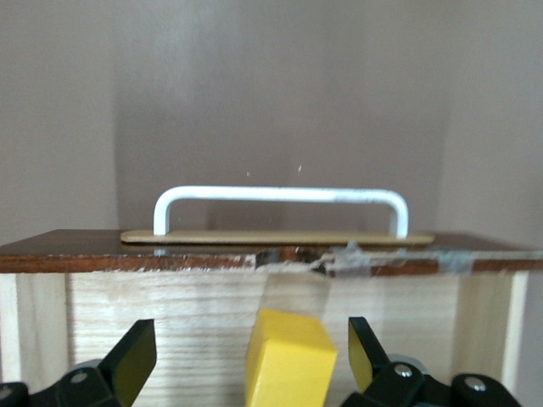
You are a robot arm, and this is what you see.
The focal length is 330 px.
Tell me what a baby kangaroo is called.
A joey
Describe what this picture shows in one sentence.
A yellow block sits between two black gripper fingers in front of a pale wooden box with a dark brown top, on which a white bar handle is mounted on a flat tan strip.
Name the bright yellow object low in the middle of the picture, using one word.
Block
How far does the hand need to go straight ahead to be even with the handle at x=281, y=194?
49 mm
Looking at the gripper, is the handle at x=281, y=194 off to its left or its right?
right
